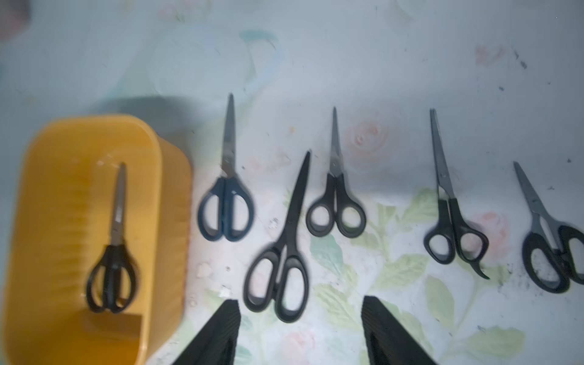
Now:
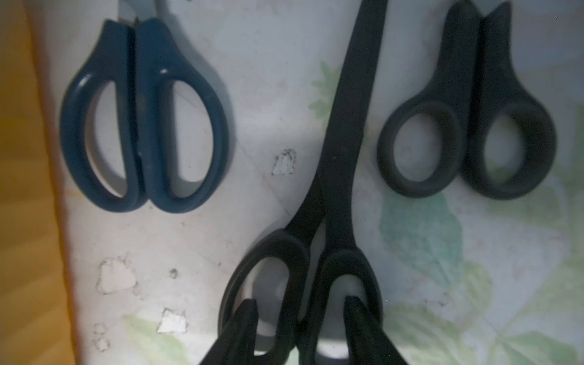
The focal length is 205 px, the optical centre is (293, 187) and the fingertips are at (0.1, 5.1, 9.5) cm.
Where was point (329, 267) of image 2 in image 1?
[288, 263]
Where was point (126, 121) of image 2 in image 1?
[220, 208]
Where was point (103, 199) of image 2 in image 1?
[206, 236]
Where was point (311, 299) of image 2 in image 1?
[280, 278]
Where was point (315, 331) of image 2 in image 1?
[281, 291]
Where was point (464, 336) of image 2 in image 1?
[348, 299]
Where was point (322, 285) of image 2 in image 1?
[285, 270]
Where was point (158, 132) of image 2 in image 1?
[230, 212]
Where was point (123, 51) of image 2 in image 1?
[222, 186]
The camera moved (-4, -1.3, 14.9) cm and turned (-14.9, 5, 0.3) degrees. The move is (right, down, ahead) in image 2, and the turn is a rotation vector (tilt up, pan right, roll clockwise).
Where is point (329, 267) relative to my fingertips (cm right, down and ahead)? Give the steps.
Same point in image 1: (288, 263)
Lens distortion: small, but non-square pixels can throw off triangulation
Depth by eye ≈ 8.7 cm
Right of the camera ≈ 1.5 cm
Down from the camera ≈ 3.1 cm
From the fingertips = (right, down, depth) − fingertips = (1.5, 3.1, 8.7) − (0.1, 5.1, 9.5) = (1.4, -2.0, -0.8) cm
Between the fingers? no
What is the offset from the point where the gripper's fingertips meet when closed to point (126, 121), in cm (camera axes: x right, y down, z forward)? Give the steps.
Same point in image 1: (220, 208)
Lens distortion: small
Without the rotation = (220, 208) rotated by (14.9, -5, -0.3) degrees = (198, 155)
Shift in x = 198 − 126 = 72 px
Pixels from centre = 198 − 293 = -95 px
Depth = (focal length × move right − pixels from centre × move ahead) / shift = (205 × (-4) − (-95) × 14.9) / 72 = (-820 − (-1415.5)) / 72 = 595.5 / 72 = 8.3 cm
Right of the camera ≈ -6.8 cm
Down from the camera ≈ -2.5 cm
From the fingertips = (right, down, depth) − fingertips = (-6.8, -2.5, 8.3) − (0.1, 5.1, 9.5) = (-6.9, -7.6, -1.2) cm
Between the fingers? no
